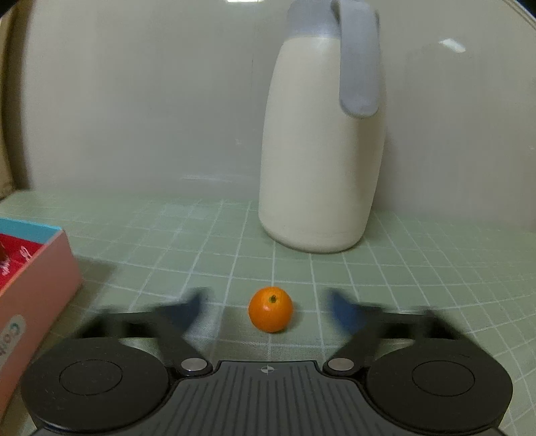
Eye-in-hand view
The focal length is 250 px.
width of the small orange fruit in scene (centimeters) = 3
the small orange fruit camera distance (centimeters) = 15
